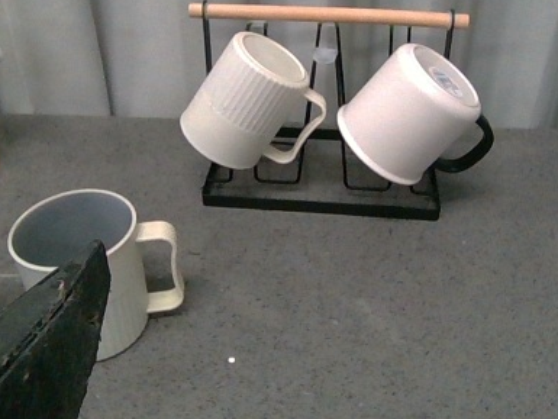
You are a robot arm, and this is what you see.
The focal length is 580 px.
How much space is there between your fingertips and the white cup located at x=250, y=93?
0.380 m.
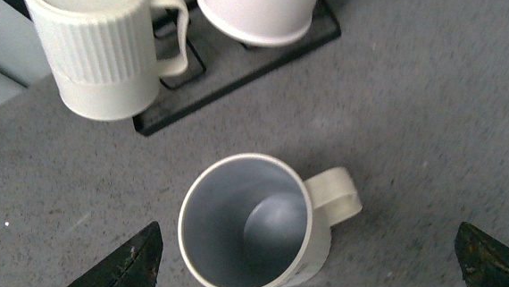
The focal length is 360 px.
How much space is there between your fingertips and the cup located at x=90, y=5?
0.216 m.
